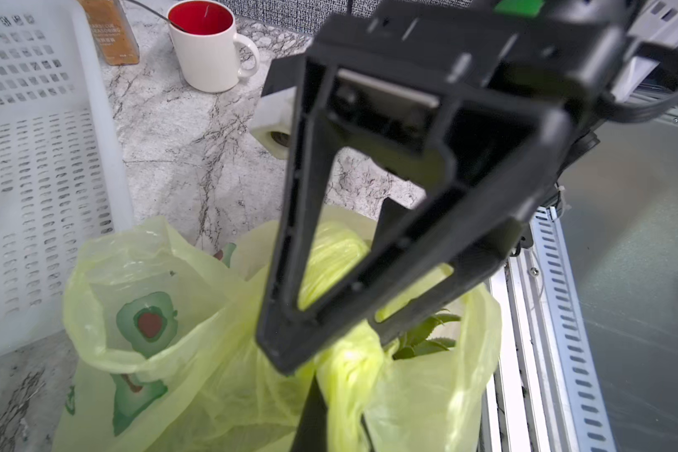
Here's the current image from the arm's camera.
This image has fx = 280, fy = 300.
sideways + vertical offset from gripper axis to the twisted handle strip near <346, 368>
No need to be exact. right 1 cm, up 2 cm
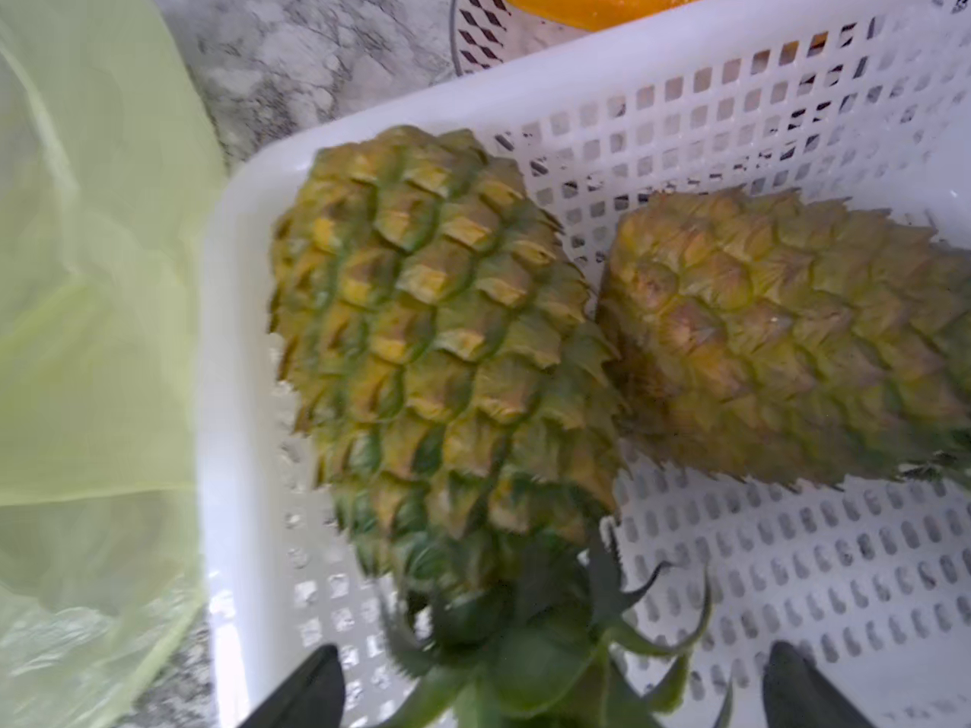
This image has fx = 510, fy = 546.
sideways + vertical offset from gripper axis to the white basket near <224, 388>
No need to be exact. left 10 cm, up 2 cm
